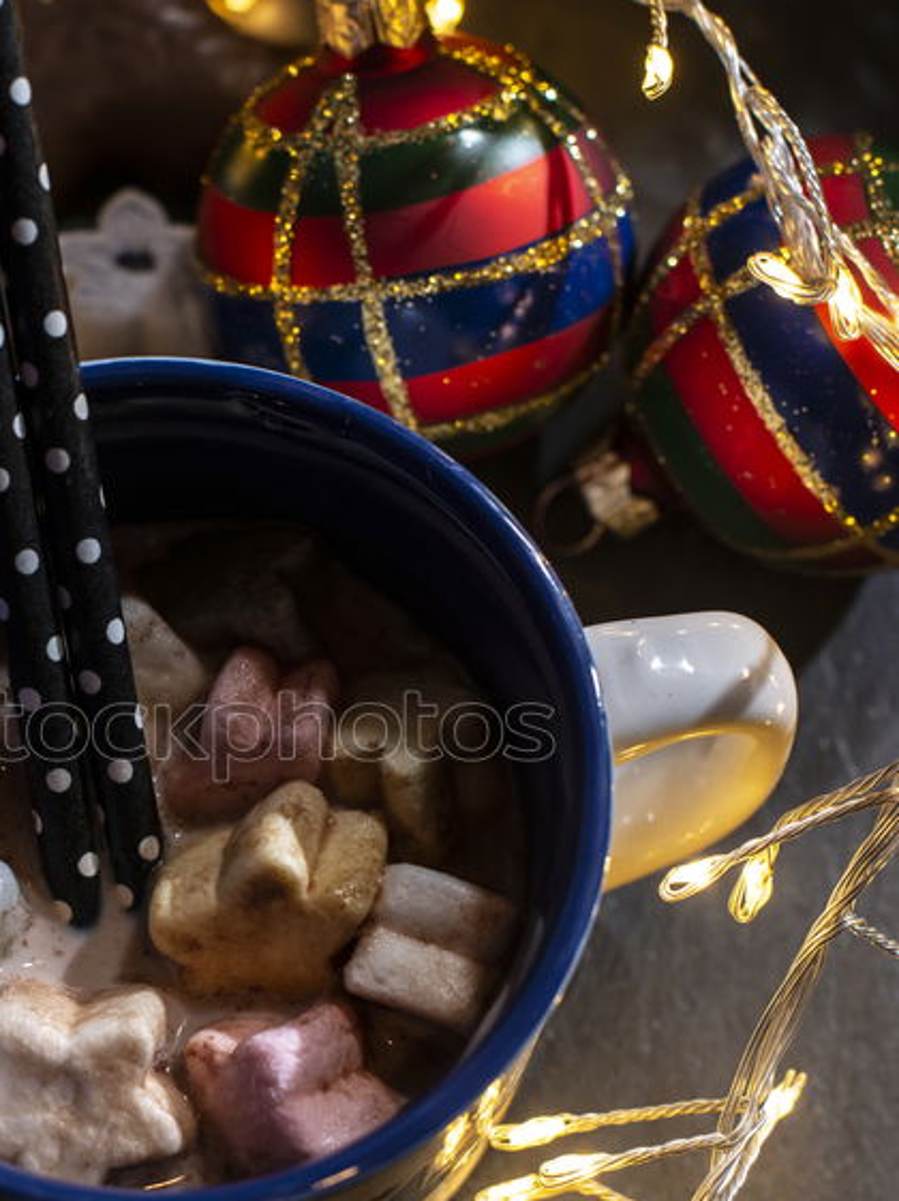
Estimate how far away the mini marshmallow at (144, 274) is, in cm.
42.6
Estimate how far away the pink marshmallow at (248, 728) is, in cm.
37.1
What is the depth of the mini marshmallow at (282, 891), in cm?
35.7
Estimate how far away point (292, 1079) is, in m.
0.34
